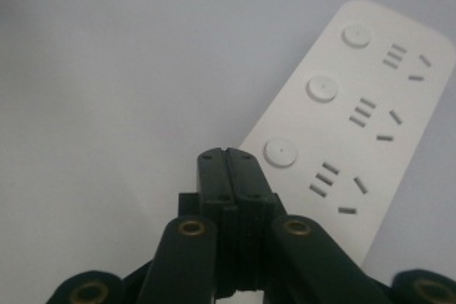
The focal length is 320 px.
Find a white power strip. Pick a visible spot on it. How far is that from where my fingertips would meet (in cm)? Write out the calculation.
Where the fingertips would meet: at (213, 173), depth ≈ 11.2 cm
White power strip: at (332, 137), depth ≈ 15.1 cm
Ahead = object depth − fingertip depth = 15.1 − 11.2 = 3.9 cm
Right of the fingertips ≈ 5.9 cm
Down from the fingertips ≈ -1.4 cm
Distance = √(ahead² + right² + down²) = √(3.9² + 5.9² + (-1.4)²) = 7.2 cm
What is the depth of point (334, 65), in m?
0.169
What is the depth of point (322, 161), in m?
0.146
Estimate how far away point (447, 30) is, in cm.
22.5
